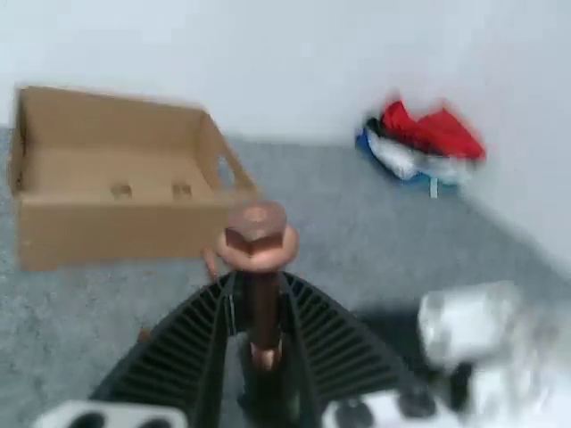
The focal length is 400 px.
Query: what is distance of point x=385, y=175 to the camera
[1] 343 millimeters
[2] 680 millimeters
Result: [2]
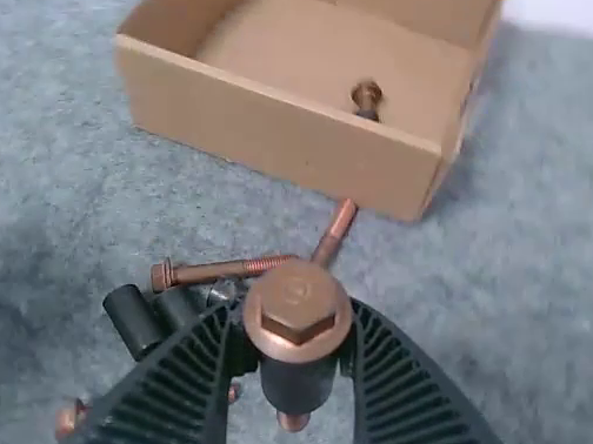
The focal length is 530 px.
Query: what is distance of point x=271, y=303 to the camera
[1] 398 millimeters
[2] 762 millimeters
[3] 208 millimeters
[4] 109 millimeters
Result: [4]
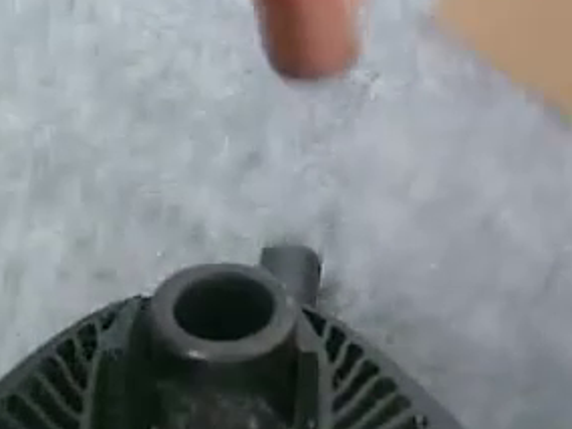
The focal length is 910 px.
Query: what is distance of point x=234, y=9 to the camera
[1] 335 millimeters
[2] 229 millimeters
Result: [1]
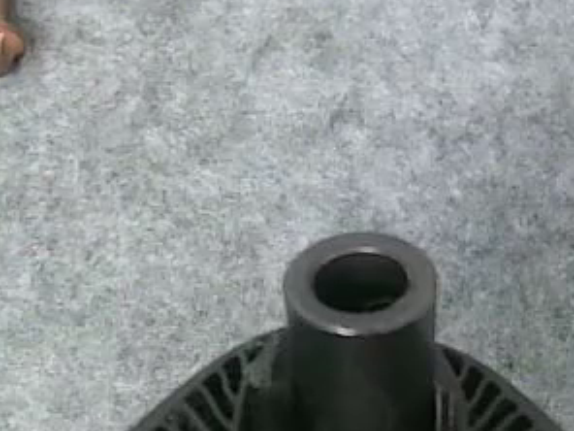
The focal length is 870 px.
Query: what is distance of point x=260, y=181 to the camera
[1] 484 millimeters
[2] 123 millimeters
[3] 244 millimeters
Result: [3]
